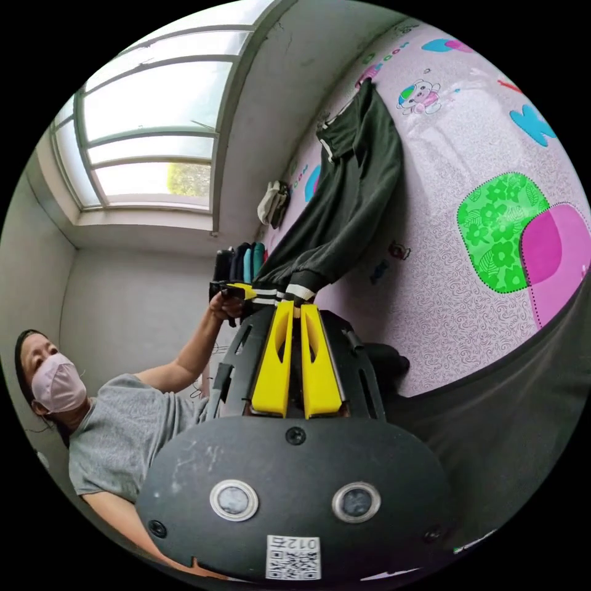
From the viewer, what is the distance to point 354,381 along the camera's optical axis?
6.7 centimetres

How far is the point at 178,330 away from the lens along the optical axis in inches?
70.62

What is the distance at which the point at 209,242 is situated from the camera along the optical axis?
6.015 feet

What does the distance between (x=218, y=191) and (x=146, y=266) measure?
1527mm

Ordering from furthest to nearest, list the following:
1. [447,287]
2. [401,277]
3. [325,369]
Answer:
1. [401,277]
2. [447,287]
3. [325,369]

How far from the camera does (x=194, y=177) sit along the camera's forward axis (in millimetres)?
1257

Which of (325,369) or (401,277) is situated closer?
(325,369)

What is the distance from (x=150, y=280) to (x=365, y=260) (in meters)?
2.46

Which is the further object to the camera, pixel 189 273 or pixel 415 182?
pixel 189 273

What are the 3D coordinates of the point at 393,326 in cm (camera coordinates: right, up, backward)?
(16.0, -4.2, -25.9)

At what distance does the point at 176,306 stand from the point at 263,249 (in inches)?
57.58

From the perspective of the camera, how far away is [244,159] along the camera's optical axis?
90.7 centimetres

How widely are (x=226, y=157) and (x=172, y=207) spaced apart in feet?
3.52

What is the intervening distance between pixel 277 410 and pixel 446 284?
25.0cm

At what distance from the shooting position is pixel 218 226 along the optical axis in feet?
5.19

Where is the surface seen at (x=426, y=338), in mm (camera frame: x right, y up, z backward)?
(184, -52, -202)

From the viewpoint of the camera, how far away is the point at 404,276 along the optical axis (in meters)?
0.24

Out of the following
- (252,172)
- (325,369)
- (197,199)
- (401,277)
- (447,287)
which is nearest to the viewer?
(325,369)

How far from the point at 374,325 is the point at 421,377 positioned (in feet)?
0.41

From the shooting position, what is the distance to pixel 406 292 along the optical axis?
24.2 cm

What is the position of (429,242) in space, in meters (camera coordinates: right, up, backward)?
(0.197, 0.087, -0.205)

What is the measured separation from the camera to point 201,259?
83.26 inches
